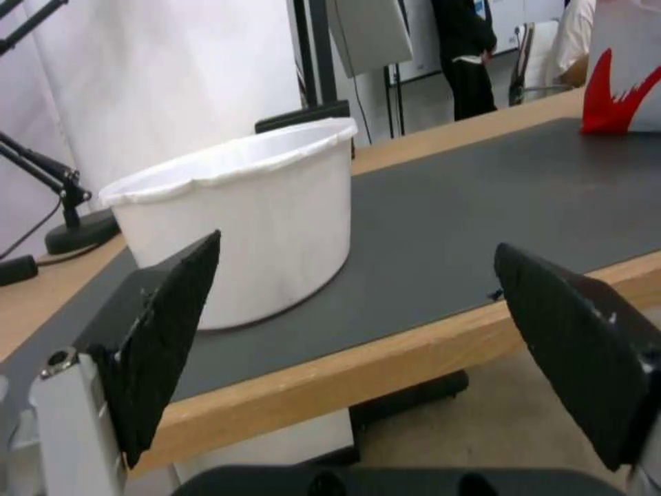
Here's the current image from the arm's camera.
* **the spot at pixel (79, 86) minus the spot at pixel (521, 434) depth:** -29 centimetres
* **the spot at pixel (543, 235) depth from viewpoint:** 28 centimetres
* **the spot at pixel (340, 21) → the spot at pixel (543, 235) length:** 181 centimetres
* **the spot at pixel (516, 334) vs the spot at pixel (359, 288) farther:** The spot at pixel (359, 288)
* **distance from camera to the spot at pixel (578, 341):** 8 centimetres
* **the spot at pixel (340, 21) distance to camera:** 183 centimetres
